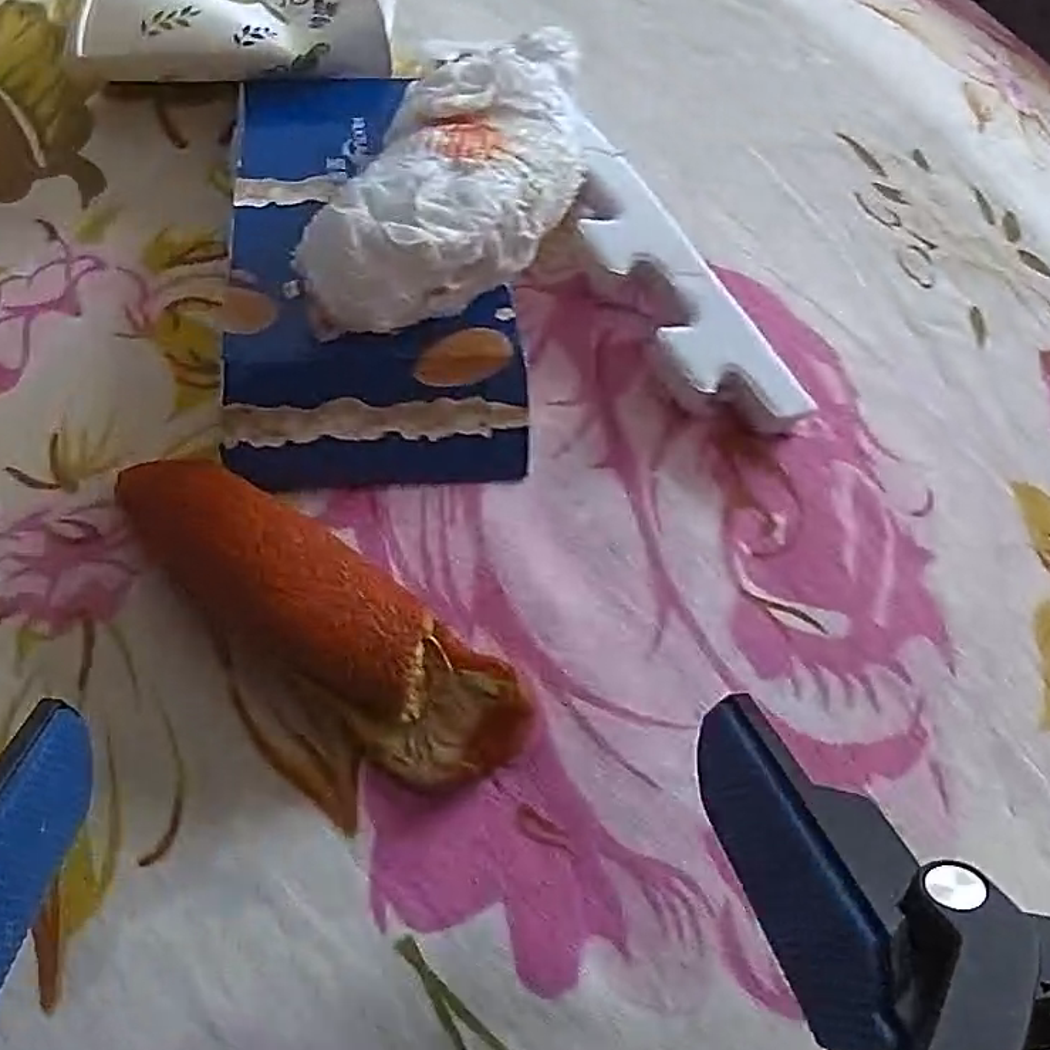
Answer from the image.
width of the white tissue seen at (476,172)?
33 millimetres
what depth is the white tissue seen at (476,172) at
148 millimetres
